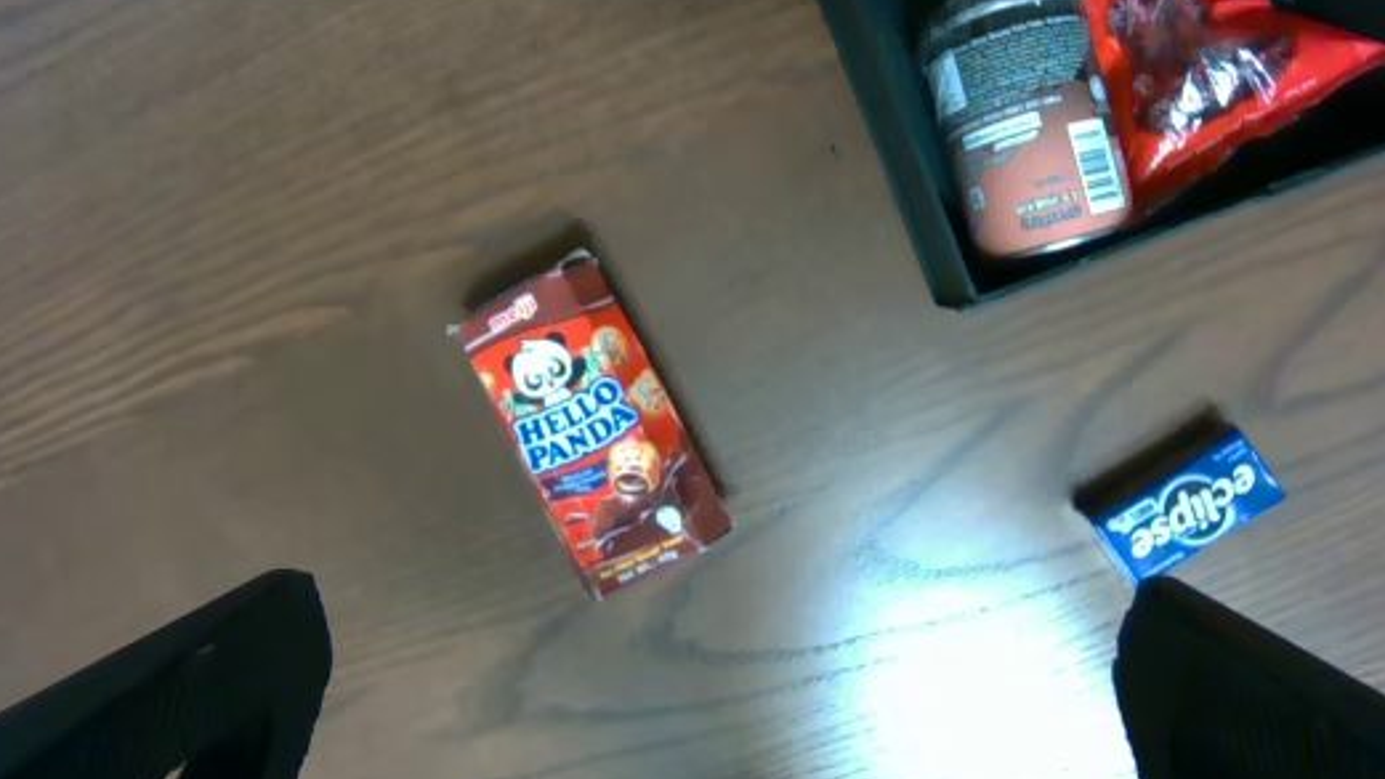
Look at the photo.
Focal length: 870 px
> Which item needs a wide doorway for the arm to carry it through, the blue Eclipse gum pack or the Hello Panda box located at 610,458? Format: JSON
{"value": "the Hello Panda box"}
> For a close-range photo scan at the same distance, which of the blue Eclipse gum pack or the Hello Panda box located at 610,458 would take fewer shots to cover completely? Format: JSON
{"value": "the blue Eclipse gum pack"}
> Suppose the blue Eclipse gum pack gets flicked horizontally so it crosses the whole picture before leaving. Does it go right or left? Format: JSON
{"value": "left"}
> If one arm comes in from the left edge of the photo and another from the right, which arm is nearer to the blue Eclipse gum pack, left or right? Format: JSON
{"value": "right"}
